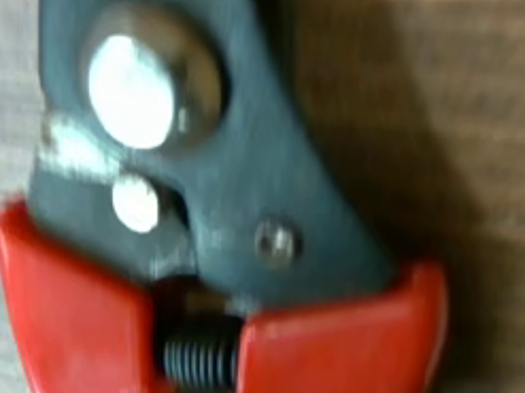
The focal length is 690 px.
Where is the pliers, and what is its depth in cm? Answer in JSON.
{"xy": [179, 188], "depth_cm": 7.1}
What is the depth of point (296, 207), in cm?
6.9
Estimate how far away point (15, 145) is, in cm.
8.9
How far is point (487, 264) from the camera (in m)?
0.081
